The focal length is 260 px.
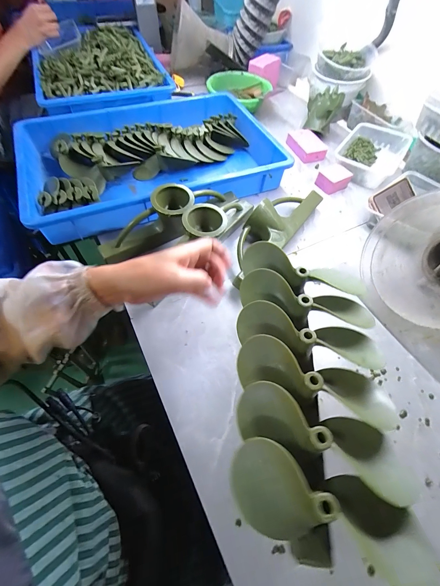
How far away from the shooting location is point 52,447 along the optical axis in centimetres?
29.8

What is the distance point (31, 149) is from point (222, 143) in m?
0.47

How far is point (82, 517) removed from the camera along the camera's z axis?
11.61 inches

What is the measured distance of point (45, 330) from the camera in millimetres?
286

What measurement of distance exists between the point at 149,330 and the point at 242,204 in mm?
334

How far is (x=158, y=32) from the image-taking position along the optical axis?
3.462ft

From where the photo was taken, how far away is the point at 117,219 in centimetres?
52.9

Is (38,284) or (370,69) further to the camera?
(370,69)

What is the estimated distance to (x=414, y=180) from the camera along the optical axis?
0.66 meters

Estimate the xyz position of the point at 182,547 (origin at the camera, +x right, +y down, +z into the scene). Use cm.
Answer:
(-5.6, 38.2, 39.6)

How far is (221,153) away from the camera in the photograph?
0.71 m

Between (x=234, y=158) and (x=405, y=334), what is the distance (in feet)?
1.86

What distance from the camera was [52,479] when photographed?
0.27 meters

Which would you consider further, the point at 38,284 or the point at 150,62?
the point at 150,62

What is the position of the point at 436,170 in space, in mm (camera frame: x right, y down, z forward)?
(531, -302, 649)

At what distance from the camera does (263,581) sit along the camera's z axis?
29.0 centimetres

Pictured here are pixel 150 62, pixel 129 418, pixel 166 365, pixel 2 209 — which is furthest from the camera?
pixel 2 209

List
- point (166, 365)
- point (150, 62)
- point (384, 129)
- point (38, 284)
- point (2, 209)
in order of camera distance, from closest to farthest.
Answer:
point (38, 284)
point (166, 365)
point (384, 129)
point (150, 62)
point (2, 209)

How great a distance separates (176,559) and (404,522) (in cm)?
34.5

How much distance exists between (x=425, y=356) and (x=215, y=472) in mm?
385

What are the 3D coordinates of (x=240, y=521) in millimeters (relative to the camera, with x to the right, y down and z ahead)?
(24, 273, 316)

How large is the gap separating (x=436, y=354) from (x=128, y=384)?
54.7 cm

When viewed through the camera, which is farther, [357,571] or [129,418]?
[129,418]
